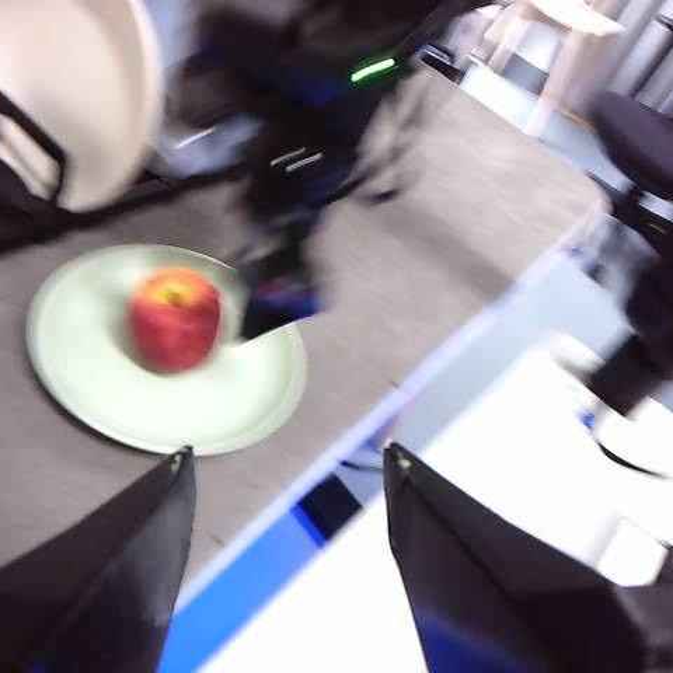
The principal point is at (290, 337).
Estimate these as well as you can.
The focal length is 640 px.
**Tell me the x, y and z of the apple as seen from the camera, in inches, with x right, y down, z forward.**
(-3.2, -0.8, 17.6)

